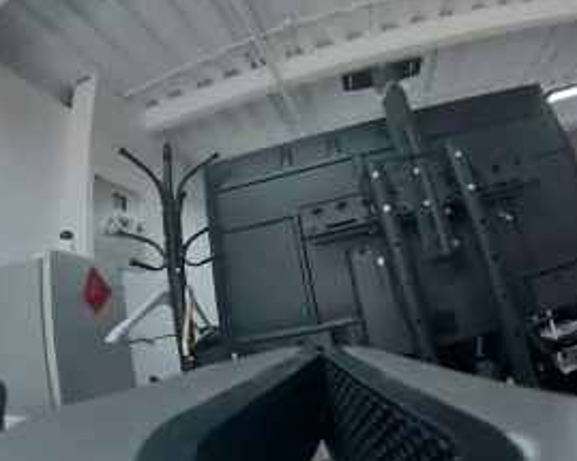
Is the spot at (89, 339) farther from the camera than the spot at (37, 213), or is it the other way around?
spot at (37, 213)
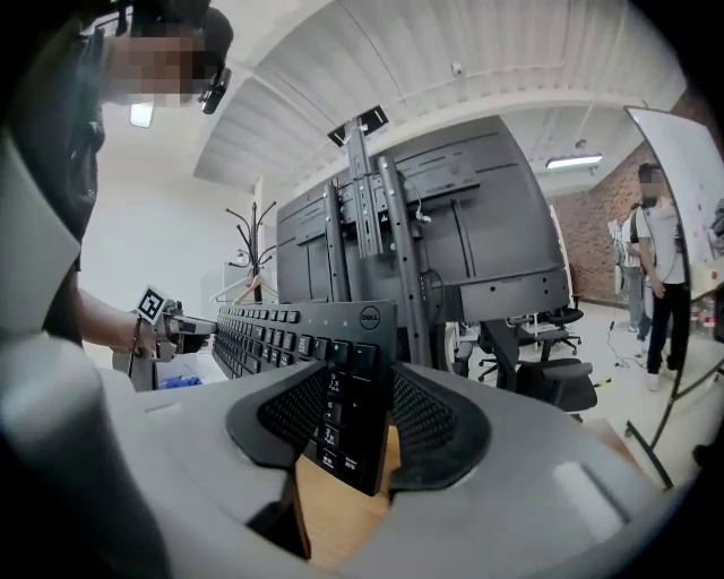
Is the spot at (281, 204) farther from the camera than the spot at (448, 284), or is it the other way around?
spot at (281, 204)
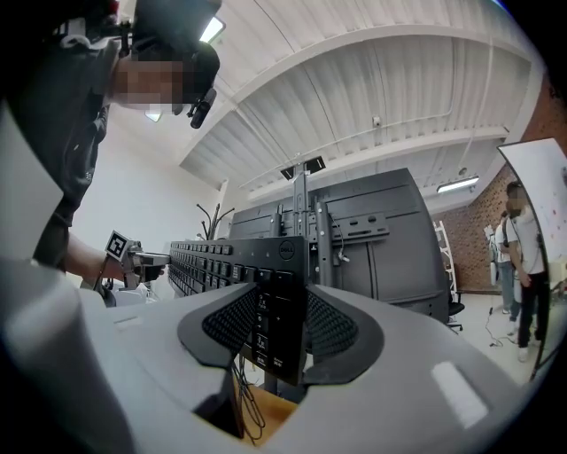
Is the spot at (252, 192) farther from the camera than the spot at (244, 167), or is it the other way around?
spot at (252, 192)
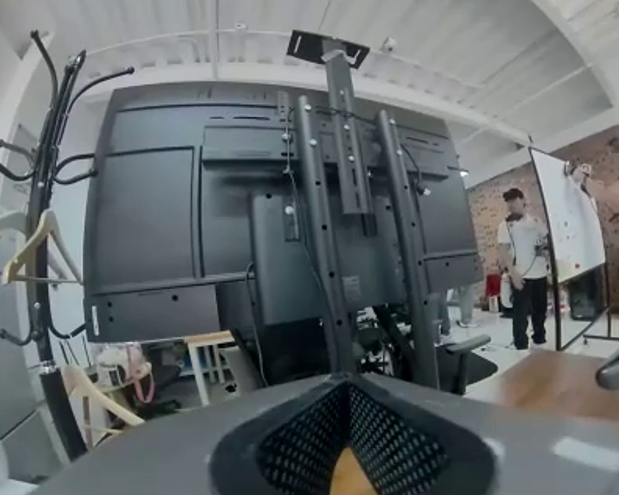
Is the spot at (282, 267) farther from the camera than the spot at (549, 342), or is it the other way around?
spot at (549, 342)
